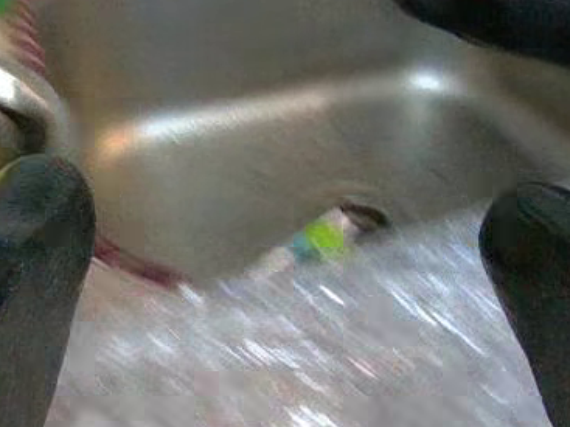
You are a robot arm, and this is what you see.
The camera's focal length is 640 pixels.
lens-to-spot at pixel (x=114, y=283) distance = 18.3 centimeters.
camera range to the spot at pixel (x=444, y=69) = 55.9 centimeters.
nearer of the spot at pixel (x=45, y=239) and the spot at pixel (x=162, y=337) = The spot at pixel (x=45, y=239).
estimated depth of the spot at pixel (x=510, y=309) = 9.9 centimeters.
